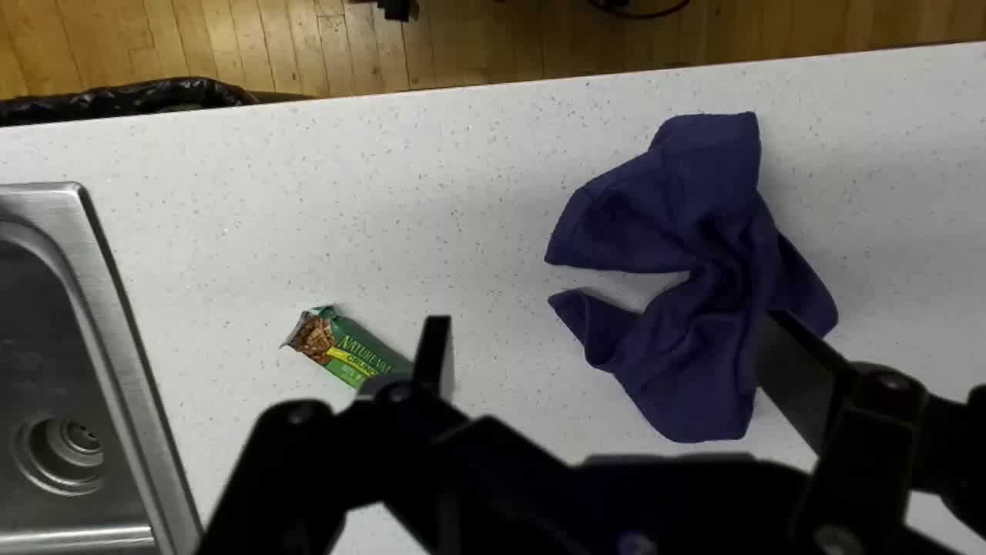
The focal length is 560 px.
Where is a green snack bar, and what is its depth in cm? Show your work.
Position in the image: (326, 338)
Opposite edges: (335, 375), (364, 329)
Apparent size = sqrt((364 - 335)**2 + (375 - 329)**2) = 54 px
Real size ~ 4.3 cm
Distance from the camera = focal length * real size / apparent size = 560 * 4.3 / 54 = 44.6 cm
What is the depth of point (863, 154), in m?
0.42
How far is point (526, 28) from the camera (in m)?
1.23
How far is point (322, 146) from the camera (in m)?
0.41
